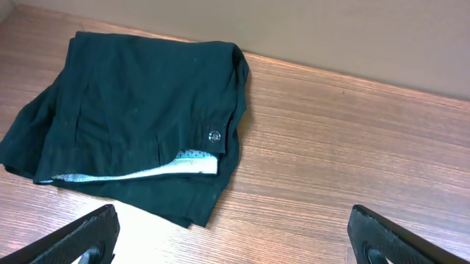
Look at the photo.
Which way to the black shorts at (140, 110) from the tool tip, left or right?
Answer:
Left.
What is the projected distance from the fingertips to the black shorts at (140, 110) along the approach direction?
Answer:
Approx. 23.8 centimetres.
